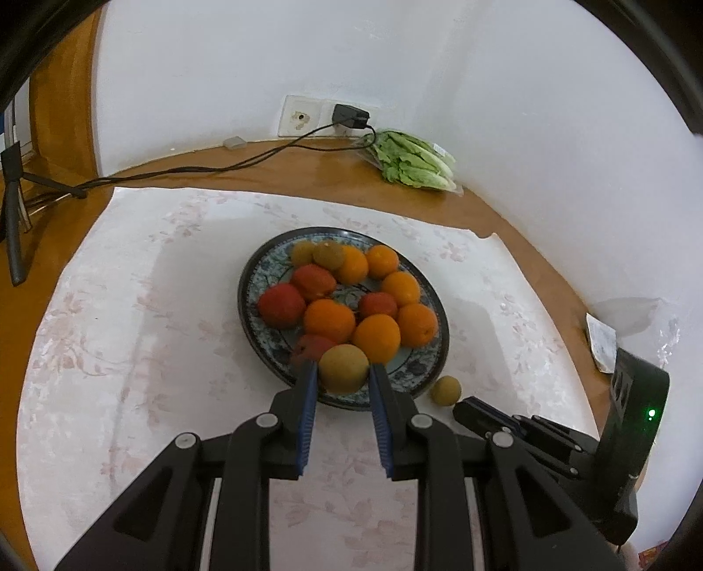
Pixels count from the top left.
<question>With a dark bar growing down from the image's top, would the kiwi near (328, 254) stay uncovered longer than the bagged lettuce?
Options: yes | no</question>
<answer>yes</answer>
<question>Starting a slow downward pan at the top of the picture, which would a viewer see before the other: the kiwi or the plugged-in charger?
Options: the plugged-in charger | the kiwi</question>
<answer>the plugged-in charger</answer>
<question>Would a sleeve tailored to the kiwi be too loose on the bagged lettuce?
Options: no | yes</question>
<answer>no</answer>
<question>If you rescaled a life-size picture of the kiwi to the real size of the bagged lettuce, would it get smaller?
Options: yes | no</question>
<answer>no</answer>
